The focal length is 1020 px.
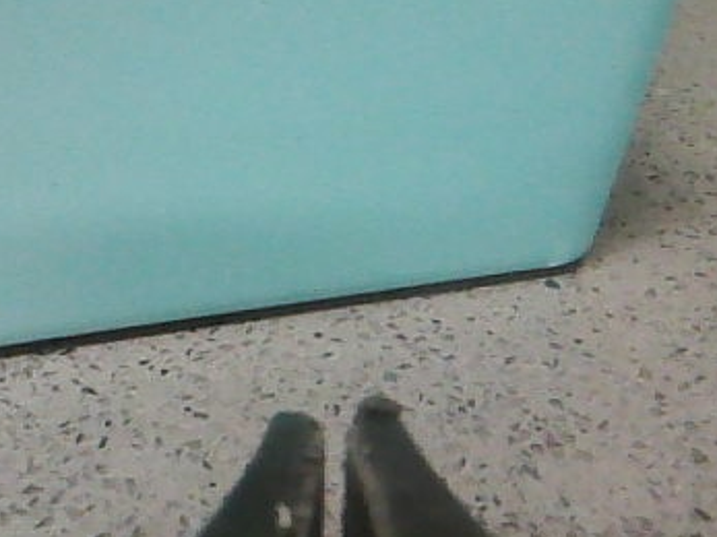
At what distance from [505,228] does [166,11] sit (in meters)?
0.09

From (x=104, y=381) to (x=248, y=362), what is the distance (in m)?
0.03

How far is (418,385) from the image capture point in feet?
0.63

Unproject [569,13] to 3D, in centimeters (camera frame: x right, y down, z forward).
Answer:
(3.7, -4.4, 17.7)

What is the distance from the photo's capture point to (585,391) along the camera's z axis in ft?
0.64

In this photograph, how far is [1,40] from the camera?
0.491 feet

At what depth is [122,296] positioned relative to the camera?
190 millimetres

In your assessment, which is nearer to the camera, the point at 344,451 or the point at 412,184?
the point at 344,451

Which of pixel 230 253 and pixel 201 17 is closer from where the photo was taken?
pixel 201 17

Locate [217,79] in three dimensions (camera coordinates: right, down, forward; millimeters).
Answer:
(-23, -31, 167)

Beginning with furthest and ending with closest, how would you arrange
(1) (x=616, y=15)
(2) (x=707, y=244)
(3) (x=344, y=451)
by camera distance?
(2) (x=707, y=244)
(1) (x=616, y=15)
(3) (x=344, y=451)

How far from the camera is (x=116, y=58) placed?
0.16 m

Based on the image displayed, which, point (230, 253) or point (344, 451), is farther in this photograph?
point (230, 253)

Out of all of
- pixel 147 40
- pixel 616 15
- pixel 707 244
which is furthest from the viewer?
pixel 707 244

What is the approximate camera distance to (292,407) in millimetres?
186

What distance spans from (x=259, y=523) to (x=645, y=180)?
0.19m

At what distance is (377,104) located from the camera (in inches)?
7.12

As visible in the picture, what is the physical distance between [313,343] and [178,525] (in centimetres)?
4.9

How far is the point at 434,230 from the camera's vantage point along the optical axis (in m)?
0.21

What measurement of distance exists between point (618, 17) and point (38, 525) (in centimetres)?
13.0

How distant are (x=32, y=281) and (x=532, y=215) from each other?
3.91 inches

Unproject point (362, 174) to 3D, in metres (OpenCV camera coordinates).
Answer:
(0.001, -0.018, 0.191)

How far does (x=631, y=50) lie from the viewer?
187 millimetres
